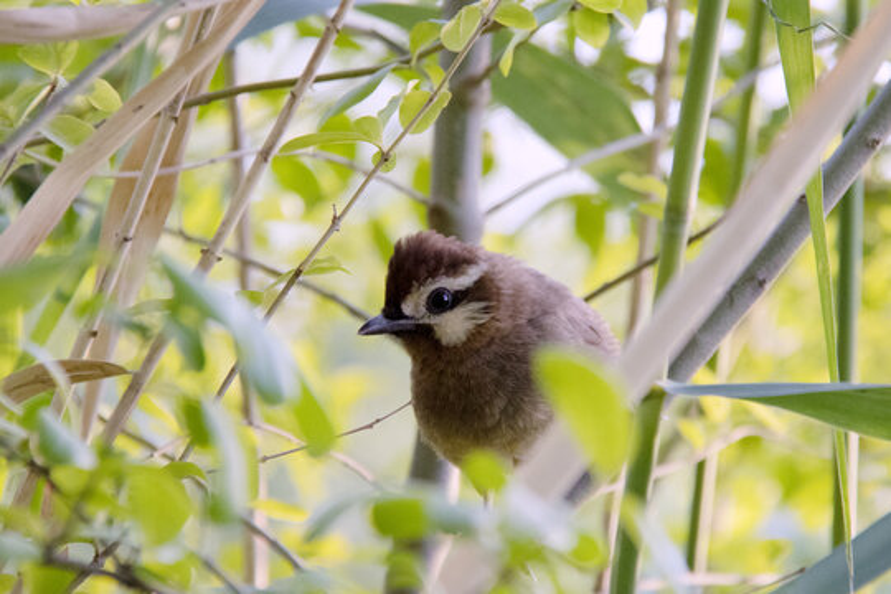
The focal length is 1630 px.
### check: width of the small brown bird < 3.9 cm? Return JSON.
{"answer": false}

